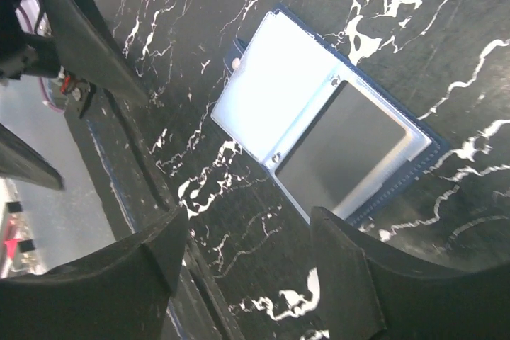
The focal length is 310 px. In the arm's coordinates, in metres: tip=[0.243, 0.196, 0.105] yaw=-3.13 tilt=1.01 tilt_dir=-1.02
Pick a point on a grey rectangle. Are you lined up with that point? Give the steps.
Grey rectangle: at (344, 146)
Spot straight below the gripper: (321, 195)
Error right in the image ≈ 0.016 m
Error up in the image ≈ 0.033 m
Image right, in the arm's axes = (cos(yaw), sin(yaw)) = (cos(-3.13), sin(-3.13)) = (-1.000, -0.012)
Image up, in the arm's axes = (-sin(yaw), cos(yaw)) = (0.012, -1.000)
Move = error right * image right + error up * image up = 0.016 * (-1.000, -0.012) + 0.033 * (0.012, -1.000) = (-0.016, -0.033) m
Goal = tip + move = (0.243, 0.196) + (-0.016, -0.033) = (0.227, 0.163) m
Distance to move = sqrt((-0.016)^2 + (-0.033)^2) = 0.037 m
Lined up (within 0.02 m)? 0.037 >= 0.02, so no
